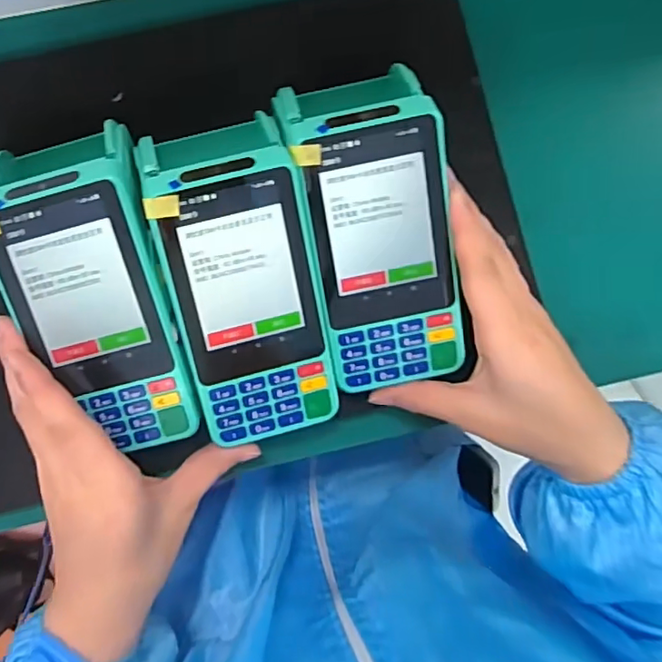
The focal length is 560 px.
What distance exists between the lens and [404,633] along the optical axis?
30.2 centimetres

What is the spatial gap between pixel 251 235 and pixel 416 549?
0.726ft

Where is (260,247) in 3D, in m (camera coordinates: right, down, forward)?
(-0.036, -0.043, 0.273)

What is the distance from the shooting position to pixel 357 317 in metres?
0.305

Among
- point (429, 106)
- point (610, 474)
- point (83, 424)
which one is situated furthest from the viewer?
point (610, 474)

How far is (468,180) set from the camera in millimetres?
361

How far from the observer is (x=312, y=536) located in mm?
444

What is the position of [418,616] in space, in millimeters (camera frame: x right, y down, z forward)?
(41, 143, 314)

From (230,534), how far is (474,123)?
12.66 inches

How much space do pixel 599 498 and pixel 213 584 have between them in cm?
24.7

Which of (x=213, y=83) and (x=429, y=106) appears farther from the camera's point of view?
(x=213, y=83)

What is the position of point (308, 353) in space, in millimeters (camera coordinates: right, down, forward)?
(-14, 10, 299)

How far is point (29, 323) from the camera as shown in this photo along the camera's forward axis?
25.9cm

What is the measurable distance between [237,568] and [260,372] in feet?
0.587

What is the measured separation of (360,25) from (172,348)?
0.800 feet

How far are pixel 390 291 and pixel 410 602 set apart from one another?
166 millimetres

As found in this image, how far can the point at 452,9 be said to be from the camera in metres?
0.341

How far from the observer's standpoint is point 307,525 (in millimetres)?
454

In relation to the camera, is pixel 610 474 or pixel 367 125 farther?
pixel 610 474

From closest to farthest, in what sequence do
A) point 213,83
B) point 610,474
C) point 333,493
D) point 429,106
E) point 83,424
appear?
1. point 83,424
2. point 429,106
3. point 610,474
4. point 213,83
5. point 333,493

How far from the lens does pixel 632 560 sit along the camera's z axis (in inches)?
12.24

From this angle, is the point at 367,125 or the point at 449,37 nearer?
the point at 367,125

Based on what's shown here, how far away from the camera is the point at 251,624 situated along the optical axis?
312 millimetres
